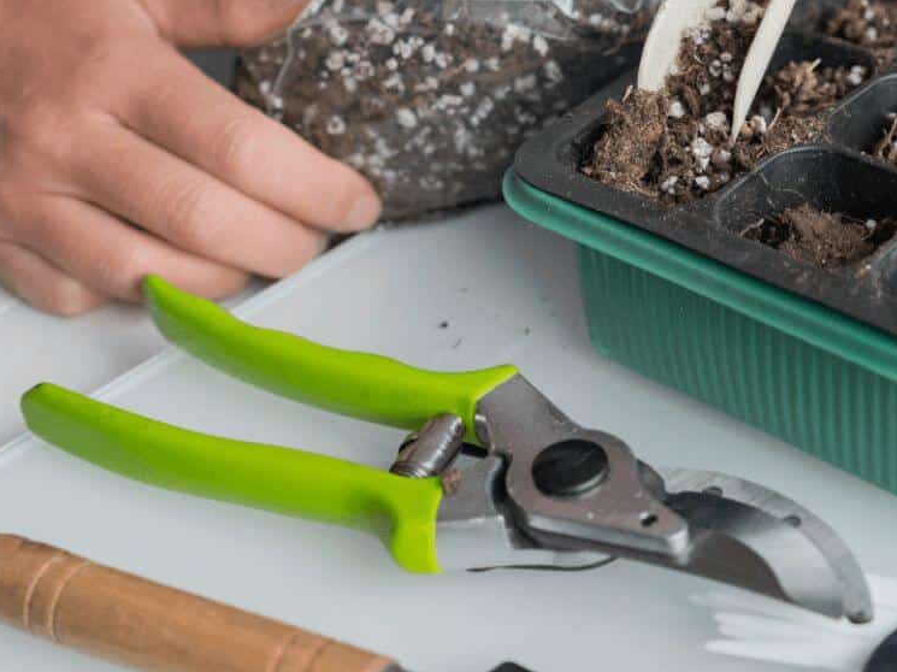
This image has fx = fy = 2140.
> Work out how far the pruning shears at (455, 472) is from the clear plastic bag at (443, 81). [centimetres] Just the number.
13.4
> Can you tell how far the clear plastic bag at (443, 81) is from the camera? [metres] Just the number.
0.568
